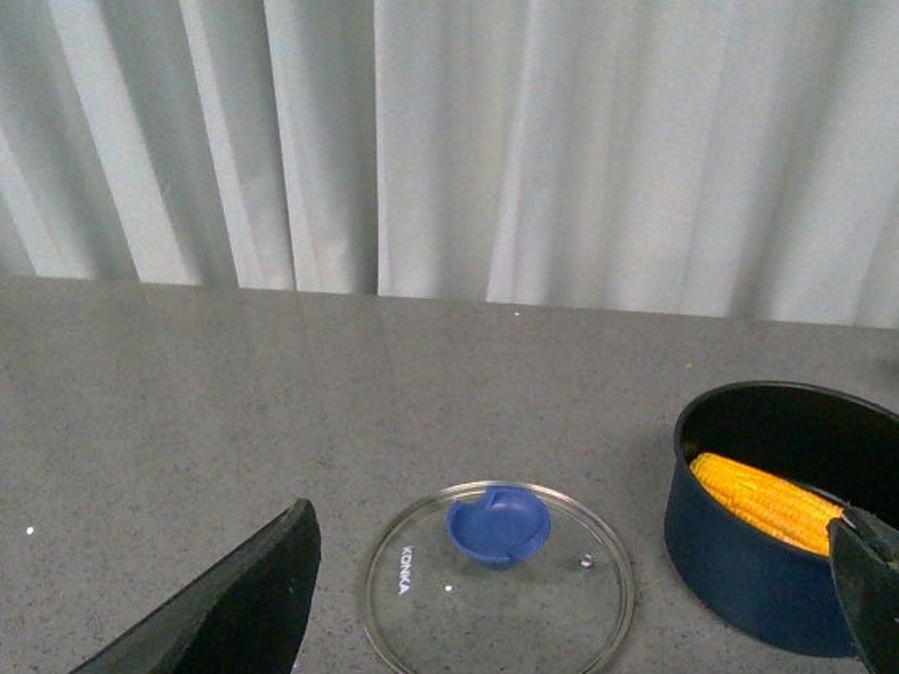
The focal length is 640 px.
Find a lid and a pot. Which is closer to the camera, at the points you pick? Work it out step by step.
Lid: at (497, 590), depth ≈ 38.8 cm
Pot: at (743, 570), depth ≈ 34.3 cm
Comparison: 34.3 < 38.8
Closer: pot
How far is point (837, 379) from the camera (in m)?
0.617
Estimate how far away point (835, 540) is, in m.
0.098
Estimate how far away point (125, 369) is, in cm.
61.6
